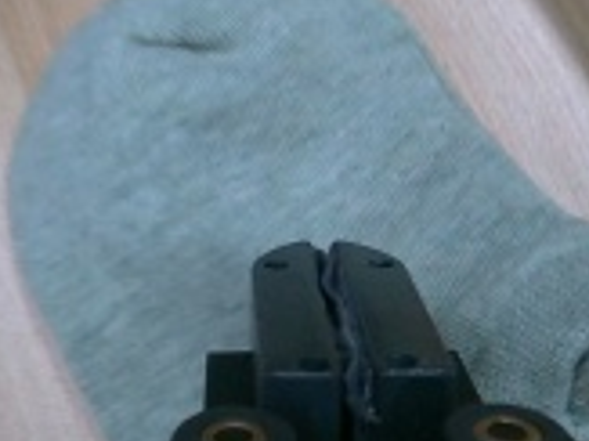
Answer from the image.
Input: distance from camera to the grey ankle sock near (x=215, y=113), in cm?
Output: Around 13.6 centimeters.
Input: What depth would a depth sensor at the camera report for the spot at pixel (x=5, y=435), in cm?
Output: 13.1 centimeters from the camera.
Input: the depth at the spot at pixel (x=45, y=150), in cm?
Output: 14.4 centimeters or so.
Input: Tell me how far into the scene the spot at pixel (x=442, y=66) sits, measured from the camera. Answer in cm.
Output: Approximately 14.2 centimeters.
Input: Depth reading at the spot at pixel (x=99, y=413), in cm?
Output: The spot at pixel (x=99, y=413) sits about 13.0 centimeters away.
Input: I need to know: is the spot at pixel (x=92, y=81) nearer the camera than the spot at pixel (x=478, y=276) is? Answer yes or no.
Output: no
